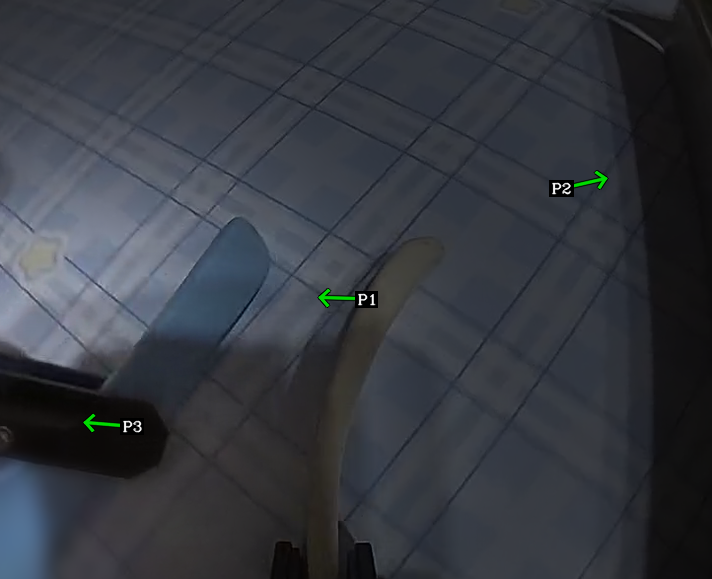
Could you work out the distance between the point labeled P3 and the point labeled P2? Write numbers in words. one hundred fifty millimetres
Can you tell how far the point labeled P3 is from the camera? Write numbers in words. one hundred thirteen millimetres
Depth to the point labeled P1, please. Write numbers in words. one hundred fifty-seven millimetres
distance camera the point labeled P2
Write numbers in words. one hundred sixty-six millimetres
